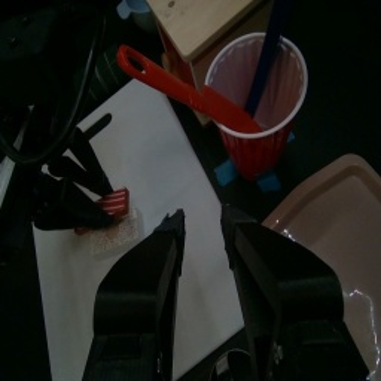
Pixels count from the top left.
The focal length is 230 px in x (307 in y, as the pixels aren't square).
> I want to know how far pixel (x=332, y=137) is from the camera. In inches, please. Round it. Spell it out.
Twelve inches
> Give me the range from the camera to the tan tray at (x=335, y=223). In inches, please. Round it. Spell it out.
Eleven inches
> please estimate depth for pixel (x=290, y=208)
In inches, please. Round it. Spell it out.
Eleven inches
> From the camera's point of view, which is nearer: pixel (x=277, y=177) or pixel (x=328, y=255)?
Pixel (x=328, y=255)
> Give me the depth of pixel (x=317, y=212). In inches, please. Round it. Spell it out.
Eleven inches
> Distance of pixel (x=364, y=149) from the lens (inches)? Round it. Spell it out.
Twelve inches
